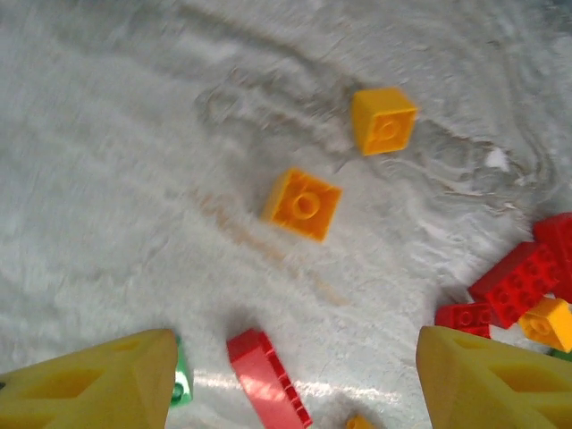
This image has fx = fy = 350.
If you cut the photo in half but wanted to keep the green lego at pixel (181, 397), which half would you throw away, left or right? right
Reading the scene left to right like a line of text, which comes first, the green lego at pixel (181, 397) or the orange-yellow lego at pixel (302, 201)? the green lego
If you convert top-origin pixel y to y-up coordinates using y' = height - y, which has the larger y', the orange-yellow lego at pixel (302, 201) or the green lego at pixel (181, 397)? the orange-yellow lego
